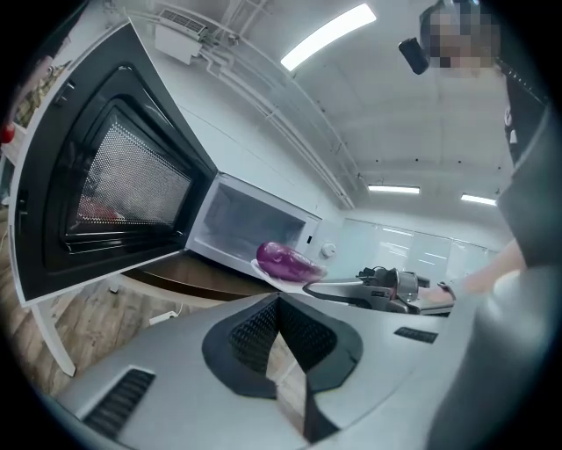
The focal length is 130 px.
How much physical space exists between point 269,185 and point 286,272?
2.67 meters

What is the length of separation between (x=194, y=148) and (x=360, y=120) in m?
3.46

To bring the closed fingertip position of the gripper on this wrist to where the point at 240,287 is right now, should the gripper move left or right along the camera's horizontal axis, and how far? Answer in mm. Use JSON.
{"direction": "left", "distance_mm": 108}

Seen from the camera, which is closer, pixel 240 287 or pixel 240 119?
pixel 240 287

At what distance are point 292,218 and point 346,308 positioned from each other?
1.140 feet

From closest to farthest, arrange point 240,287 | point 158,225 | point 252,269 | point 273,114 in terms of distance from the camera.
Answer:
point 158,225 → point 240,287 → point 252,269 → point 273,114

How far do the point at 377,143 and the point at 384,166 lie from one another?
0.79 meters

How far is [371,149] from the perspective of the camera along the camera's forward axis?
107.02 inches

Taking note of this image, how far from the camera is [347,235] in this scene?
4054 mm

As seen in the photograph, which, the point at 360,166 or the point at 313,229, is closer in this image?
the point at 313,229

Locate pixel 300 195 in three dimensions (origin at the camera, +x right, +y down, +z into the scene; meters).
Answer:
(0.486, -0.740, 3.249)

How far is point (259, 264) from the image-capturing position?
175 mm

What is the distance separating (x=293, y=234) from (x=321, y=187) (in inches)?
140.80

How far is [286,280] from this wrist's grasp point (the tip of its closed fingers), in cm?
7.2

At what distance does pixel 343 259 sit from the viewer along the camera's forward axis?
12.527ft

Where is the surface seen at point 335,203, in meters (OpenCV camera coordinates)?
(1.761, -0.710, 4.143)

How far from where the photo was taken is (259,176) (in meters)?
2.51

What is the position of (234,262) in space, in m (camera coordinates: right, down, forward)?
(-0.131, 0.104, 0.350)

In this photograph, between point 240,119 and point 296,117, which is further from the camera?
point 296,117

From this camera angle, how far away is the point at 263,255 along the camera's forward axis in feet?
0.57

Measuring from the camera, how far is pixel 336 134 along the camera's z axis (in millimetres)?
2171

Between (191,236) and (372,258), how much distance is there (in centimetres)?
419.7

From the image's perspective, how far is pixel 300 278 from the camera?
18.1 centimetres

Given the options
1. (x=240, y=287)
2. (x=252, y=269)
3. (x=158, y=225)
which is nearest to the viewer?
(x=158, y=225)

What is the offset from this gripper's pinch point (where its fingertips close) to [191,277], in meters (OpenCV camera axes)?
(-0.198, 0.058, 0.130)

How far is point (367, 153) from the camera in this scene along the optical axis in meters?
2.88

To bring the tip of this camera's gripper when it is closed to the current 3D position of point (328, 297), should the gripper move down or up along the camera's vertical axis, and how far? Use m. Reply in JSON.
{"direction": "down", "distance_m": 0.040}
